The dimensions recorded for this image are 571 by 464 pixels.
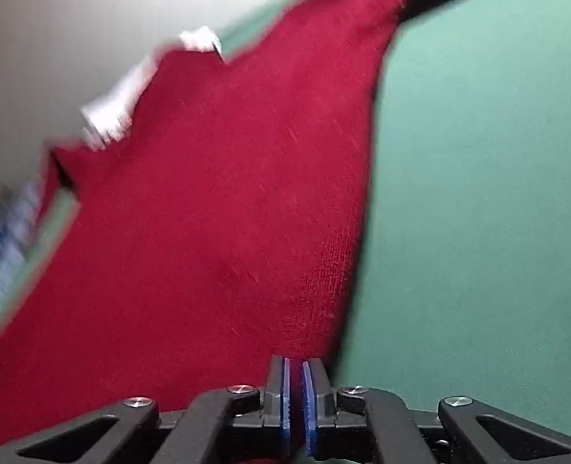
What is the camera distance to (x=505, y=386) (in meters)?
0.138

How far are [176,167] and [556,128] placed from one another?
317 mm

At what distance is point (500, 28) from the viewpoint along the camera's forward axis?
0.284 meters

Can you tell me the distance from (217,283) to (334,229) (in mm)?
74

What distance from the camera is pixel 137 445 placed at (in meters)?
0.077

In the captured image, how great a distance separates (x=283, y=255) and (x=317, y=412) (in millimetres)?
151

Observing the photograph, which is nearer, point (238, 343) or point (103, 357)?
point (238, 343)

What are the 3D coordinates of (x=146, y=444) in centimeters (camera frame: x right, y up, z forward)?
(-2.7, -4.0, 8.0)

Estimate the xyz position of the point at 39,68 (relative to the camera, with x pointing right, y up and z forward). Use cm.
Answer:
(-54.0, 36.7, 89.9)

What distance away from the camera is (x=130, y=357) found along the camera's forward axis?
266 millimetres

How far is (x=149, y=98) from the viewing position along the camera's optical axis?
57.7 cm

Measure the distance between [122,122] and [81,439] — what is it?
653 mm

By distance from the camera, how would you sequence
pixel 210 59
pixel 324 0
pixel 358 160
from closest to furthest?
pixel 358 160 < pixel 324 0 < pixel 210 59

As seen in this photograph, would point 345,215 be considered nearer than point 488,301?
No

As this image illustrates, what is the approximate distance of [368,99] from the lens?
1.015 ft

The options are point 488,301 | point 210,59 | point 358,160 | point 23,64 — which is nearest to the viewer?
point 488,301

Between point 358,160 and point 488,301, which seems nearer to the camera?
point 488,301

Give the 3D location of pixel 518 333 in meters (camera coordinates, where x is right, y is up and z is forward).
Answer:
(0.081, -0.034, 0.147)

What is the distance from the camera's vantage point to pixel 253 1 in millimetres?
766

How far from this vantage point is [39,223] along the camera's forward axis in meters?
0.680

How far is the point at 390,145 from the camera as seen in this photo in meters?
0.267

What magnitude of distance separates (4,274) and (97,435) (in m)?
0.814

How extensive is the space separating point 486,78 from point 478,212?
11.1cm
